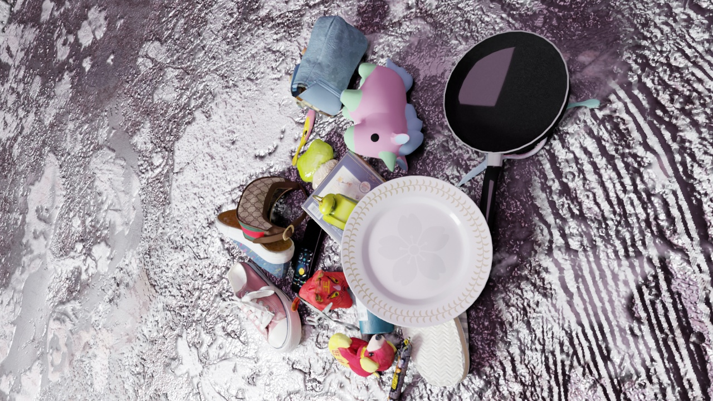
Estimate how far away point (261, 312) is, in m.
0.991
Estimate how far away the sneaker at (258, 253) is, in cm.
109.2
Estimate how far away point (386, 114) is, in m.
0.885
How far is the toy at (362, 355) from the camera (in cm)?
88.5
